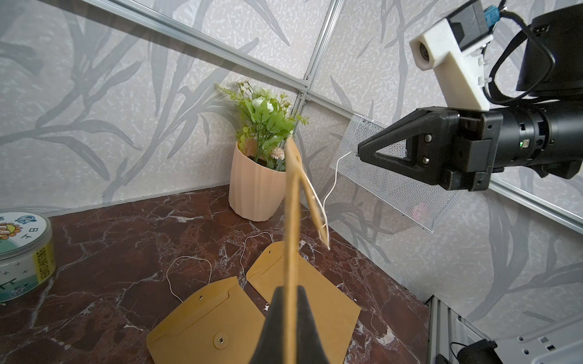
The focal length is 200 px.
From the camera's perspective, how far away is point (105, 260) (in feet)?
1.23

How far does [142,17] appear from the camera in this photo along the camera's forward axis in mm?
367

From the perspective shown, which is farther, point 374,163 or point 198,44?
point 198,44

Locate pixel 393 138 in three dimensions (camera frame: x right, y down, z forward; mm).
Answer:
(109, -42, 216)

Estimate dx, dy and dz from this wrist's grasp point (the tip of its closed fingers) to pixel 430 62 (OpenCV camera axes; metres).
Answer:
(0.129, -0.153, 0.092)

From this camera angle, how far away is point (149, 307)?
341mm

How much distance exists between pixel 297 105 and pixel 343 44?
0.845ft

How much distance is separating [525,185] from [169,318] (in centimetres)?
83.3

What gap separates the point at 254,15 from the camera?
55.1 centimetres

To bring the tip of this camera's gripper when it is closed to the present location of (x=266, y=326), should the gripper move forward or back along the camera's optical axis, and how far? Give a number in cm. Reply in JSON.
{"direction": "back", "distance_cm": 2.5}

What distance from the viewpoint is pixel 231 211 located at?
62.1 centimetres

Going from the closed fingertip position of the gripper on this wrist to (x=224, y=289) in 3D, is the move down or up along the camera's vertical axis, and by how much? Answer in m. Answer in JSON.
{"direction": "down", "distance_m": 0.149}

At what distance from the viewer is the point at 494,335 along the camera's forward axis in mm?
580

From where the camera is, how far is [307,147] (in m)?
0.87

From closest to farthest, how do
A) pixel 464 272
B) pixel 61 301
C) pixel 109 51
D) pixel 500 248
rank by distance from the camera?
pixel 61 301
pixel 109 51
pixel 500 248
pixel 464 272

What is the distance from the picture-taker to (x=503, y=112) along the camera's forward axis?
191 mm

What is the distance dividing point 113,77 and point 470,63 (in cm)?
56.8

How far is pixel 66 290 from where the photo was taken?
31.7cm

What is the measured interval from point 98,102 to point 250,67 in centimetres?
35.1

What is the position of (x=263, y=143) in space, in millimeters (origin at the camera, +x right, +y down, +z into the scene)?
(-79, -104, 596)

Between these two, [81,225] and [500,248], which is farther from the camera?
[500,248]

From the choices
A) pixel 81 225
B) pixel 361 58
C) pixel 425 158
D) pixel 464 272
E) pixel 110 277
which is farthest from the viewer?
pixel 361 58

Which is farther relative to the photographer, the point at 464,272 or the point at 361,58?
the point at 361,58

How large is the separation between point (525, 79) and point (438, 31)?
103 millimetres

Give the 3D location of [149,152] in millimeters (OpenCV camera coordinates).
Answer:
(-362, -69, 525)

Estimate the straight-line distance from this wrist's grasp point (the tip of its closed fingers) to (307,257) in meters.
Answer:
0.52

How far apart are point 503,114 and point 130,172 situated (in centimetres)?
68.3
